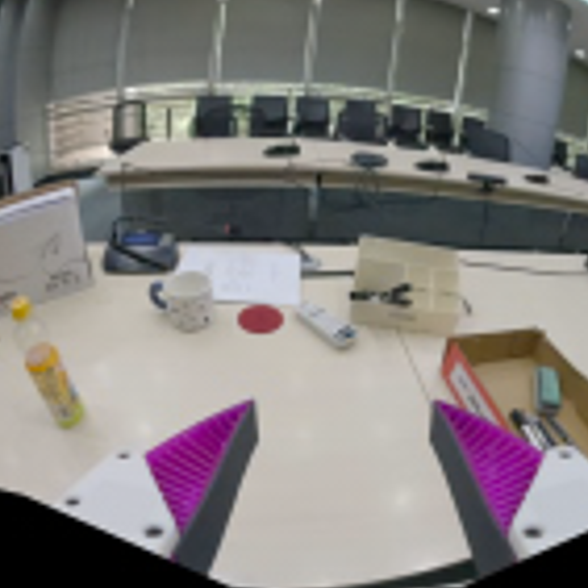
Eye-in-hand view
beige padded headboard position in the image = Not visible.
can see the open cardboard box = Yes.
camera-to-small white cup distance = 0.65 meters.
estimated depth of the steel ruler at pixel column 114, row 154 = Steel ruler not found.
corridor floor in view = No.
depth of the spot at pixel column 356, row 510 = 0.39 meters.
lens-to-pale tabletop at pixel column 339, row 431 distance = 0.50 meters.
